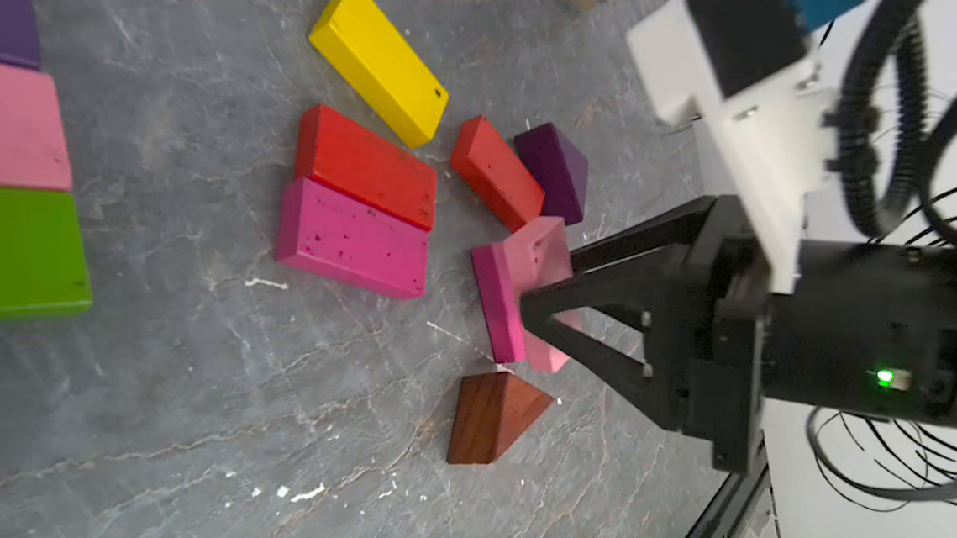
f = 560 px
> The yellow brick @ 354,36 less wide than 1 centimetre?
nope
